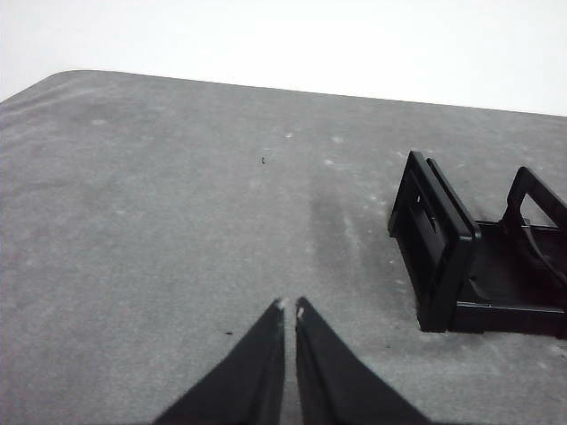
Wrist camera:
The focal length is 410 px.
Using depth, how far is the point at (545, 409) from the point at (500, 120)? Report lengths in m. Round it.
Roughly 0.55 m
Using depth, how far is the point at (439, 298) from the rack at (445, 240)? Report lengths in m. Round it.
Roughly 0.04 m
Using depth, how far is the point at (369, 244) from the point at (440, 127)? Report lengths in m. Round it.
Roughly 0.35 m
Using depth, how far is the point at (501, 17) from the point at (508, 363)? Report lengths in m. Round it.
Roughly 0.58 m
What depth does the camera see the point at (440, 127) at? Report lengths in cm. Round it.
Roughly 61 cm
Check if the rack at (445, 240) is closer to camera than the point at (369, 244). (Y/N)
Y
